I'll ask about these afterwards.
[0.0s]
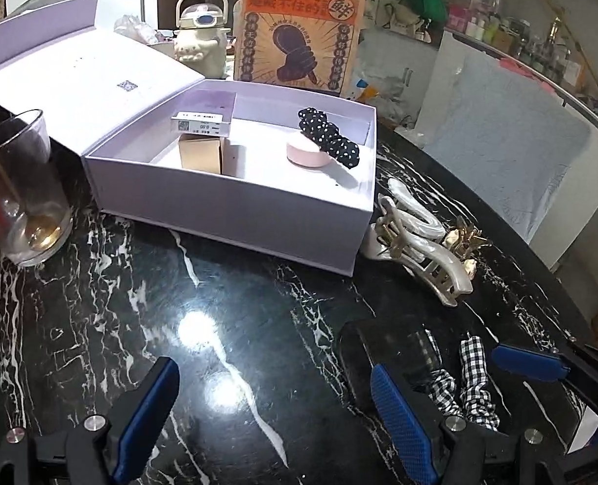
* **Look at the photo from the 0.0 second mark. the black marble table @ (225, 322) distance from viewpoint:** 6.9 in.
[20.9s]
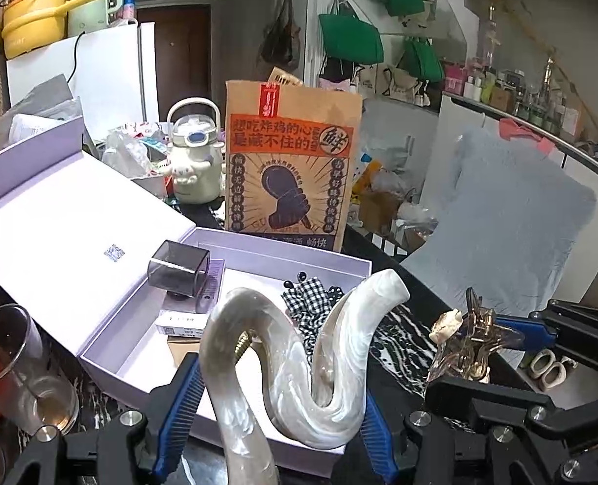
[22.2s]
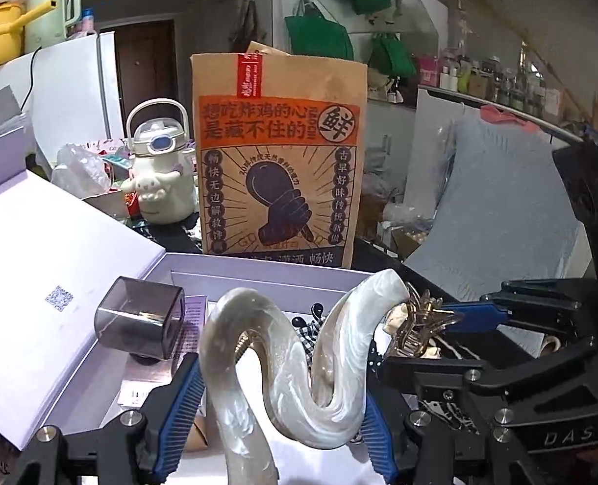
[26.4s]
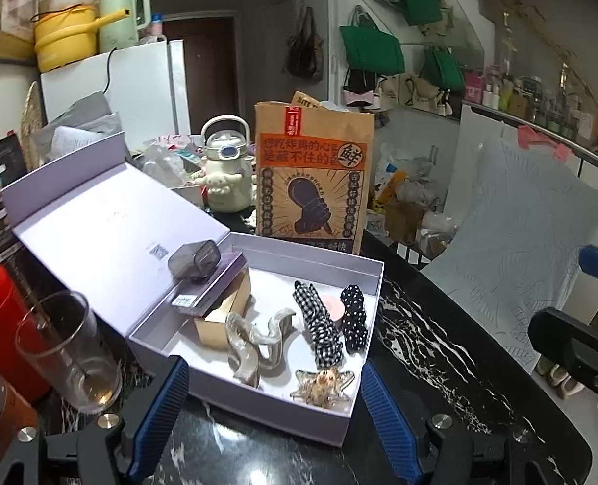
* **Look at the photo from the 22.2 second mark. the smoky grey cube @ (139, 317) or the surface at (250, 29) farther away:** The surface at (250, 29).
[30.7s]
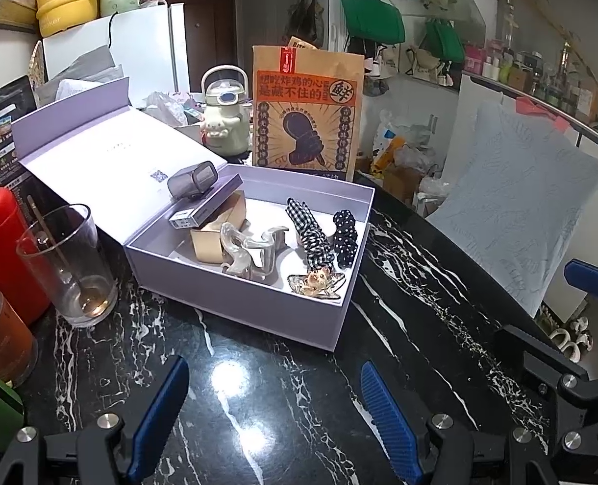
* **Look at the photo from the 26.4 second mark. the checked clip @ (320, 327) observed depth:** 11.6 in.
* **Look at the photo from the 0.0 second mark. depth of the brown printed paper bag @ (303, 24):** 12.0 in.
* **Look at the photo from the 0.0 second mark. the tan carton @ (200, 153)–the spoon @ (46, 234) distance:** 5.7 in.
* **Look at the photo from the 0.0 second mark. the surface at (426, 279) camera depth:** 8.2 in.
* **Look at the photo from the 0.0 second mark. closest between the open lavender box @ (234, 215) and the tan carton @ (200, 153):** The open lavender box.
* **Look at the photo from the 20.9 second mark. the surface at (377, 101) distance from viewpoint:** 85.2 in.
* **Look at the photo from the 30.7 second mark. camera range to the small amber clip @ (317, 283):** 10.3 in.
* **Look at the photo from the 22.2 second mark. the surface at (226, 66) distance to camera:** 8.0 in.
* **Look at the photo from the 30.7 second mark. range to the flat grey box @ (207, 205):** 12.5 in.
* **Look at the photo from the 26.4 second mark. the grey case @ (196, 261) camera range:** 11.7 in.
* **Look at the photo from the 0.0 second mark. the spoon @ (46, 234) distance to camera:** 6.8 in.
